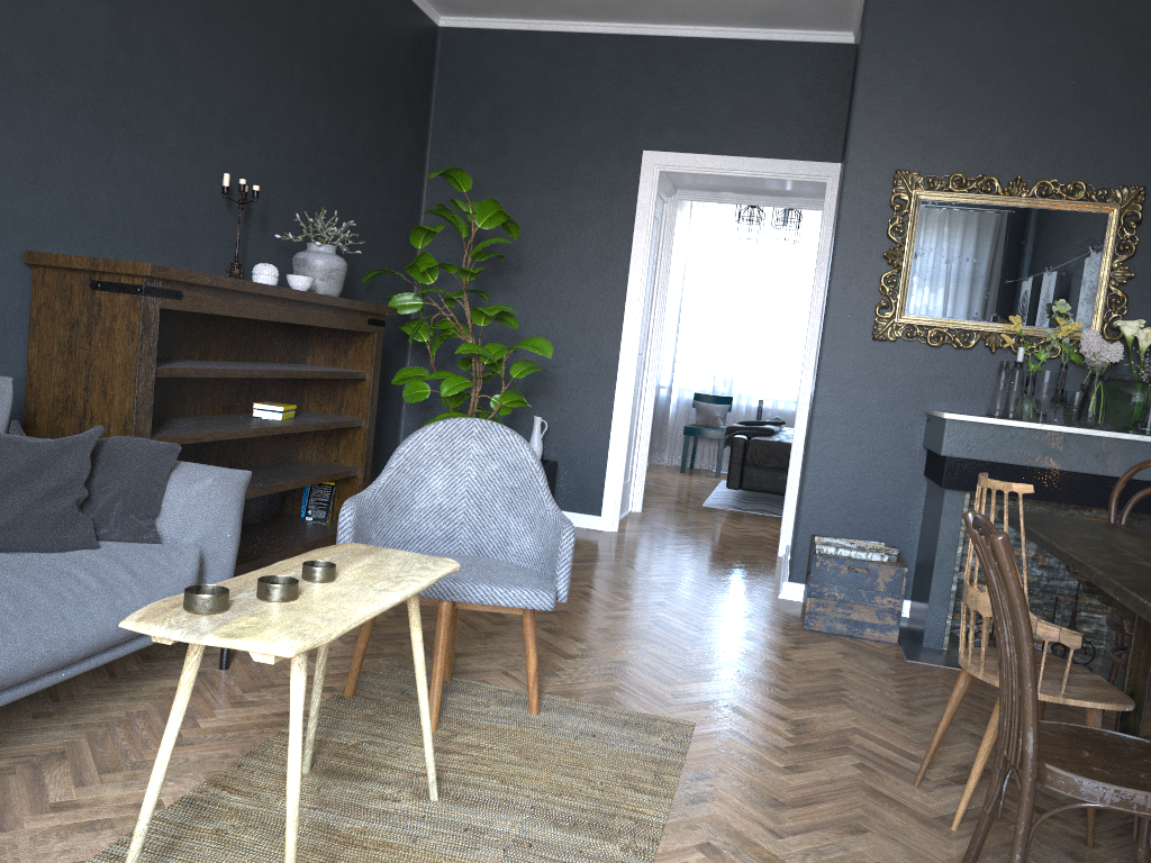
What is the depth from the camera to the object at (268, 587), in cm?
178.9
